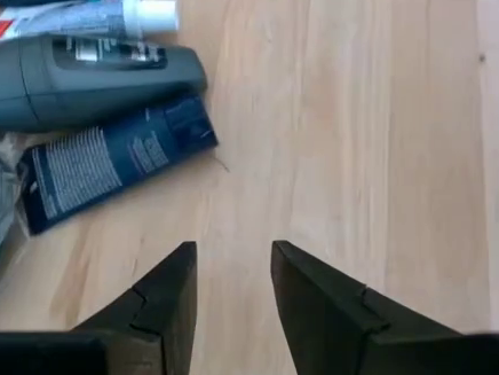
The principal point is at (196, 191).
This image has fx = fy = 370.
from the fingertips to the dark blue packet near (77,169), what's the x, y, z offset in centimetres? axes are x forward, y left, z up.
(6.7, 6.8, 3.0)
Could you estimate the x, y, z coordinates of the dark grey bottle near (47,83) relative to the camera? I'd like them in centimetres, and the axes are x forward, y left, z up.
(15.6, 6.4, 4.6)
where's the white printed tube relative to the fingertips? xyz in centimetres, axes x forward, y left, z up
(8.0, 4.9, 10.9)
